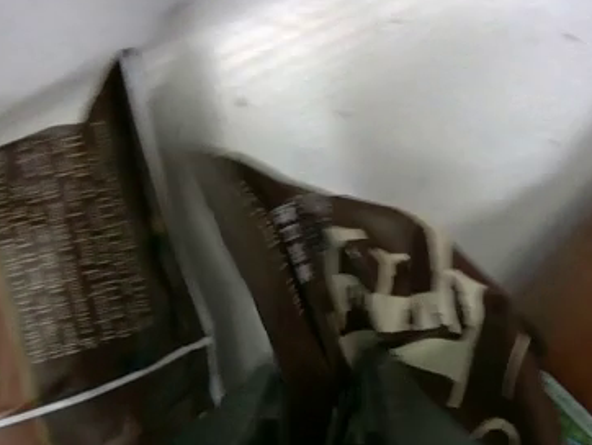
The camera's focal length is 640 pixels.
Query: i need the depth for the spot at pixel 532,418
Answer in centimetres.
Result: About 13.3 centimetres
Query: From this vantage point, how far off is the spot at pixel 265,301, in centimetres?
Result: About 13.5 centimetres
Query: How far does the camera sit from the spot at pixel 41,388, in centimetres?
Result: About 15.7 centimetres
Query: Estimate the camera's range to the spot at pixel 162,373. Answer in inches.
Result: About 6.8 inches
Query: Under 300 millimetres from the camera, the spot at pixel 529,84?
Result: Yes
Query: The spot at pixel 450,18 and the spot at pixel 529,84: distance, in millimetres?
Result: About 28 millimetres
